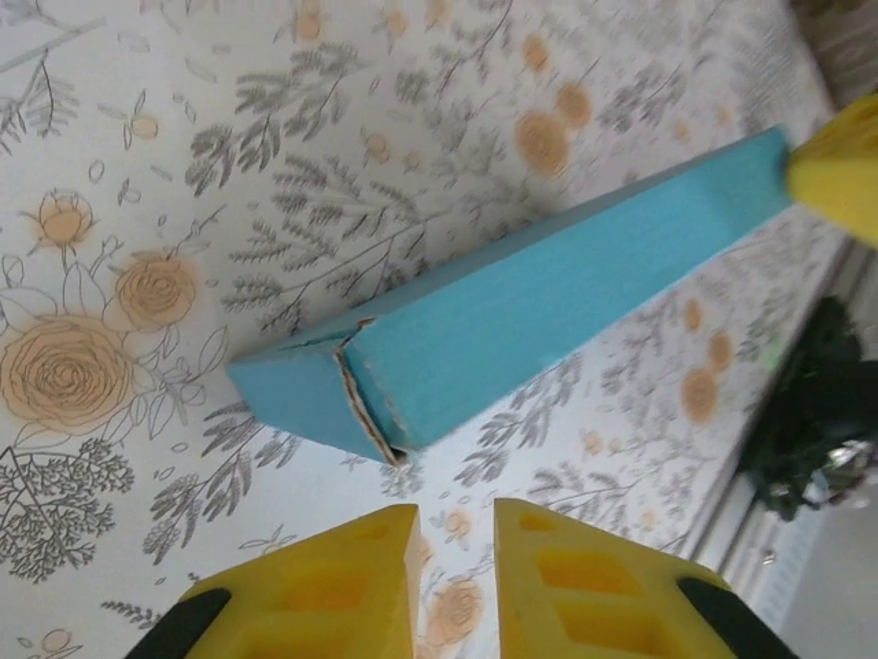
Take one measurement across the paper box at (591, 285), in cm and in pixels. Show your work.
Actual span: about 19.4 cm
Edges: (282, 428), (787, 195)
Span in the image = sqrt((787 - 282)^2 + (428 - 195)^2) = 556 px
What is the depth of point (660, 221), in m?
0.15
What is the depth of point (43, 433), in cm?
18.4
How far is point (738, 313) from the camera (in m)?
0.40
